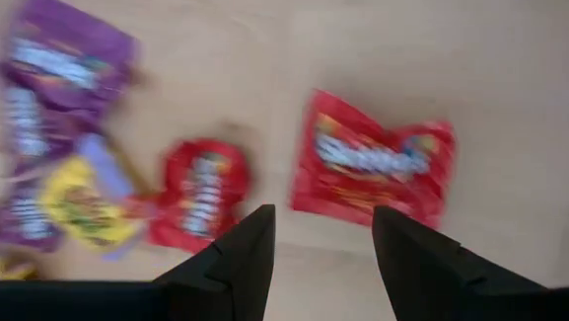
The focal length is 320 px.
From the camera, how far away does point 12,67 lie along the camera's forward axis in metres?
0.210

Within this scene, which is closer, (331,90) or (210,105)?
(331,90)

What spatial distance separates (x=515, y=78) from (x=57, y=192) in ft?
0.928

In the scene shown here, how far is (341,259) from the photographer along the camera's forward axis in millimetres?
201

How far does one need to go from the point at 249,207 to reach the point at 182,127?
66 mm

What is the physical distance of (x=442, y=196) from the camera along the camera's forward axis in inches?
6.52

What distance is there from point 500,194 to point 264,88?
140mm

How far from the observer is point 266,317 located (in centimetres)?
23.0

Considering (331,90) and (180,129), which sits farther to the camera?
(180,129)

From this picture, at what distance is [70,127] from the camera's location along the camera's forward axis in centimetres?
21.1

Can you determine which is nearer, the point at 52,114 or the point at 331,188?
the point at 331,188

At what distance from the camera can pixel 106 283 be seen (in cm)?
3.5

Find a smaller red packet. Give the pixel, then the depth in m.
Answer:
(200, 197), 0.197 m

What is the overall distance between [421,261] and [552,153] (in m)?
0.133

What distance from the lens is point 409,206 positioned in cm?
17.0

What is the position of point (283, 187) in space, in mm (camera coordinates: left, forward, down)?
(1, 197, 16)

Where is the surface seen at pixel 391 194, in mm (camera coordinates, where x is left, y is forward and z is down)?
(-57, 170, 18)

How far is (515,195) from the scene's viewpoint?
0.535ft
